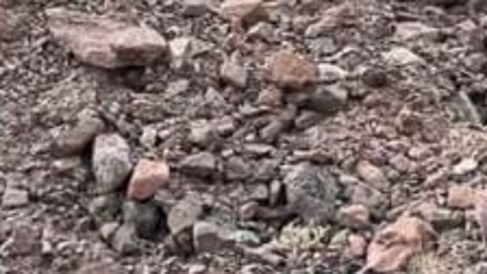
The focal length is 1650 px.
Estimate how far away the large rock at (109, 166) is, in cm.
957.0
